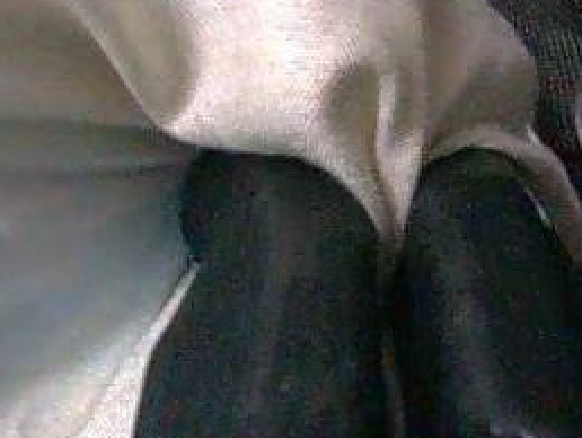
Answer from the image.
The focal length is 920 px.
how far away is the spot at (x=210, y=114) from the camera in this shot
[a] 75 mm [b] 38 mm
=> a
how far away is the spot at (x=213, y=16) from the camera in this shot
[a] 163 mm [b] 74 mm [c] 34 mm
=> b
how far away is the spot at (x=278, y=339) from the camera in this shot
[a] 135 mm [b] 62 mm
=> b
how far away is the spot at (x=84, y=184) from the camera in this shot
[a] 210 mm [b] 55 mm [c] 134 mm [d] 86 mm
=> d
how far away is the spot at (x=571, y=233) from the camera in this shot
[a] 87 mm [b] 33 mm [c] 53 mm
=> a
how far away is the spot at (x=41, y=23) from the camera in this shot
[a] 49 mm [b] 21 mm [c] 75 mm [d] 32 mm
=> c
